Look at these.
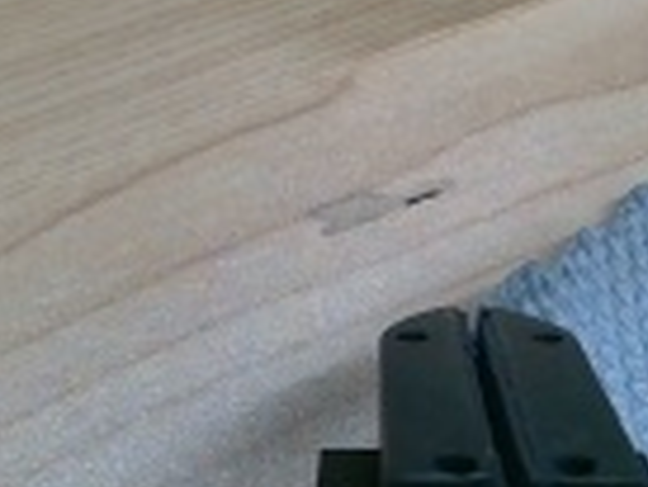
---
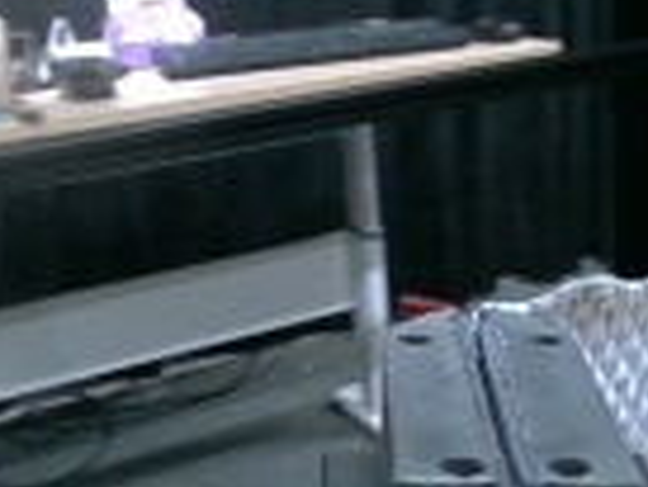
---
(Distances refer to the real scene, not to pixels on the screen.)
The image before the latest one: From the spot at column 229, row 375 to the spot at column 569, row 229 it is 5cm.
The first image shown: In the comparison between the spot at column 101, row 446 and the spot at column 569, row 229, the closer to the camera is the spot at column 101, row 446.
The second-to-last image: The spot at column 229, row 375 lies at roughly 11cm from the camera.
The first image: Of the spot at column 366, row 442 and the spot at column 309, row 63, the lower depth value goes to the spot at column 366, row 442.
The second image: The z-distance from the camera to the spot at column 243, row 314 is 178cm.
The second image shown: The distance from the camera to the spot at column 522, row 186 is 242cm.
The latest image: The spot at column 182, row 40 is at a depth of 149cm.
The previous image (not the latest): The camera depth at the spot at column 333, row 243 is 13cm.
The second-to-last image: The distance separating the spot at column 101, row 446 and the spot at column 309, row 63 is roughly 6cm.
